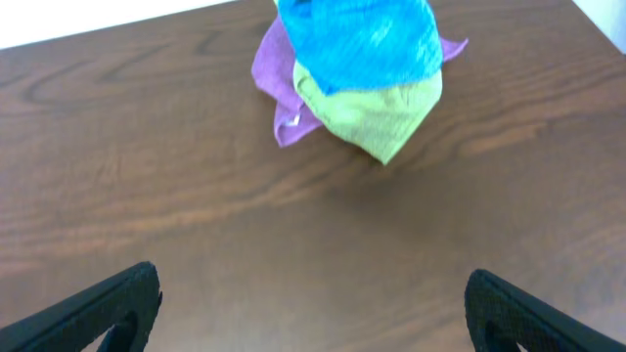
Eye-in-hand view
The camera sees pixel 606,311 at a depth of 292 millimeters.
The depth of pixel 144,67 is 435 millimeters.
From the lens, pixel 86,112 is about 408 millimeters away.
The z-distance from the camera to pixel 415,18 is 304 millimeters.
